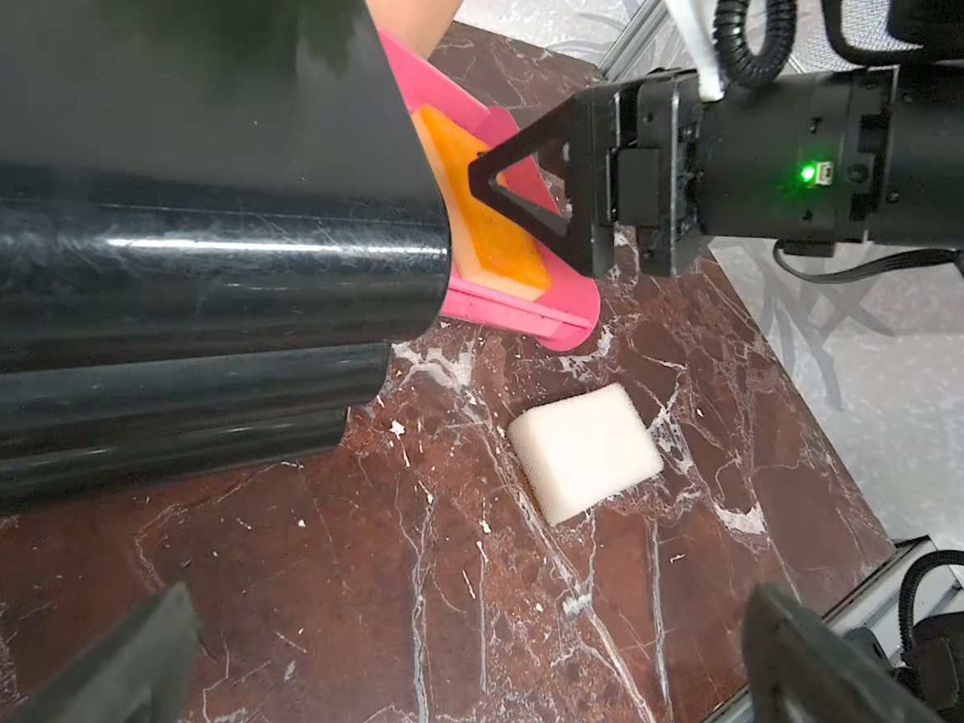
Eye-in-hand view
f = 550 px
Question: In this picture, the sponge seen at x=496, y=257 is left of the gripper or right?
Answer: Going by the photo, right.

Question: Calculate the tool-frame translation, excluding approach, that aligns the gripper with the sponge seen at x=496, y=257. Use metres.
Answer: Go 0.019 m right and 0.027 m down.

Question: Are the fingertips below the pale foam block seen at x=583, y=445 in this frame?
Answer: Yes.

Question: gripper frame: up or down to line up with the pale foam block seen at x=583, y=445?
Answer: Go down.

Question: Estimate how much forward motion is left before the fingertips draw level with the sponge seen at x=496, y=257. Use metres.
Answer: 0.219 m in the pointing direction.

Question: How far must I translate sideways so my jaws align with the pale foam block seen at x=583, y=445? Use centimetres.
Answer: 8.6 cm right or so.

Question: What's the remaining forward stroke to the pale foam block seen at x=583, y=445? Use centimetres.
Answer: That'd be 24.6 cm.

